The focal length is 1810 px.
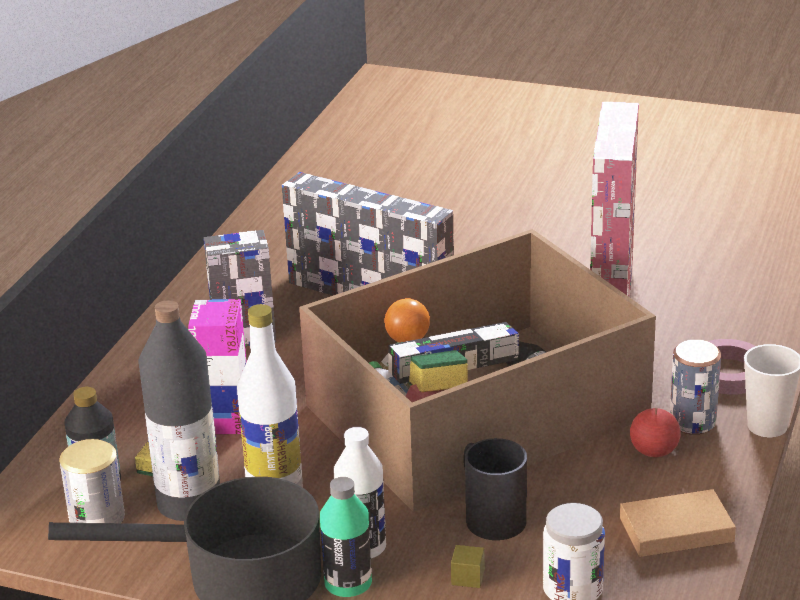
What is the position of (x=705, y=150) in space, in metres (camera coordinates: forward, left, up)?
(3.303, -0.558, 0.273)

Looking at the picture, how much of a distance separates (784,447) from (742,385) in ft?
0.454

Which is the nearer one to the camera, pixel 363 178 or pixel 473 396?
pixel 473 396

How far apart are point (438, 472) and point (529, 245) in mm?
465

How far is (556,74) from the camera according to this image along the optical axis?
216.39 inches

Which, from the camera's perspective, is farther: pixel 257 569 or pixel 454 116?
pixel 454 116

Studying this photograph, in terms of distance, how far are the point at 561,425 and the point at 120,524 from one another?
0.635 metres

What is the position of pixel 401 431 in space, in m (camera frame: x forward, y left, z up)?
(2.379, -0.002, -0.173)

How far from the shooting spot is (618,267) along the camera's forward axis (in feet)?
8.918

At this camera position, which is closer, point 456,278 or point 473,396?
point 473,396

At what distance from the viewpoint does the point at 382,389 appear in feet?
7.847

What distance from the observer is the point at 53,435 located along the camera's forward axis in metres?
2.602

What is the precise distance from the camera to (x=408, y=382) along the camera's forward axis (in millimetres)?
2545

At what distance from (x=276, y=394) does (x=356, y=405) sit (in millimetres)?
184

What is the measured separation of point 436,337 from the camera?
98.65 inches

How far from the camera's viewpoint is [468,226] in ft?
10.133

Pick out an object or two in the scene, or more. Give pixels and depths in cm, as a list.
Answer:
- cup (770,388): 248.7 cm

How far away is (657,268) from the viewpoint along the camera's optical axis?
2.948 metres
